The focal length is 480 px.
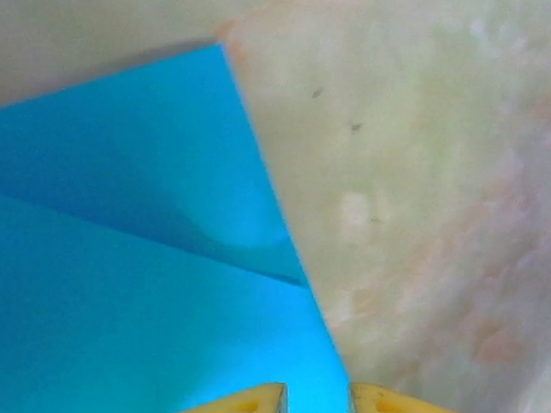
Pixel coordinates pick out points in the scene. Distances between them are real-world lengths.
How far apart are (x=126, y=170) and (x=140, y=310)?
0.090 feet

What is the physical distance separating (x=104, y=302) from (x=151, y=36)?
5.0cm

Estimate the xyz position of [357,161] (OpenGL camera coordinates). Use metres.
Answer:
(0.023, 0.013, -0.131)

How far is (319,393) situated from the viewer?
13.0 centimetres

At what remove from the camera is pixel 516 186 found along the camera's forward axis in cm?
19.9

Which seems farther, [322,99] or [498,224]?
[498,224]

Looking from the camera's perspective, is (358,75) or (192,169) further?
(358,75)

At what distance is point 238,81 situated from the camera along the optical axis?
10.4 centimetres

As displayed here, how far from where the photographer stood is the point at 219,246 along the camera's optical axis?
0.10 metres

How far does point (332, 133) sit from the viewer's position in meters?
0.12

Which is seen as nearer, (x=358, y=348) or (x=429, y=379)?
(x=358, y=348)

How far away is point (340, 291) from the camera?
0.13 metres

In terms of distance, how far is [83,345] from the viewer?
8.8 cm

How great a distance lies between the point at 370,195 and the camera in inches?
5.36

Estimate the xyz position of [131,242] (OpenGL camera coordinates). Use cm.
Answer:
(-2.7, -0.7, -9.2)

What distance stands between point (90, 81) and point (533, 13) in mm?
185

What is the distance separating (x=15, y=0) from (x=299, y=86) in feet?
0.20

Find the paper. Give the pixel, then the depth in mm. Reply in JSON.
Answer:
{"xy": [108, 302], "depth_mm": 90}
